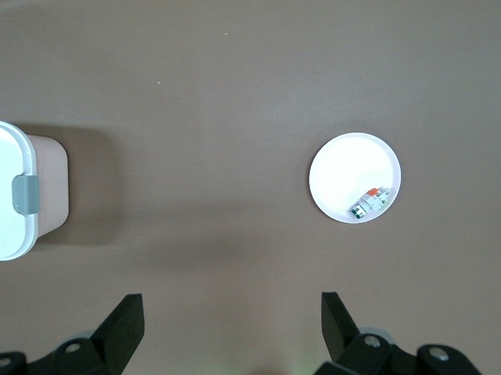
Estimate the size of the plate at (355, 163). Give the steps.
Real size ≈ 18.5 cm
Edge pixels: (309, 178), (400, 178)
Size in pixels = 400 − 309 = 91 px
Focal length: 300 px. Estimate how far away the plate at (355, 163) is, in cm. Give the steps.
Depth = focal length × real size ÷ size in pixels = 300 × 18.5 ÷ 91 = 61.0 cm
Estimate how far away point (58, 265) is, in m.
0.674
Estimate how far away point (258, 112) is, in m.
0.620
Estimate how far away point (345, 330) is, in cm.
11.4
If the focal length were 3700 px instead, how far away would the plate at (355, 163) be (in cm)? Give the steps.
Depth = focal length × real size ÷ size in pixels = 3700 × 18.5 ÷ 91 = 752.2 cm
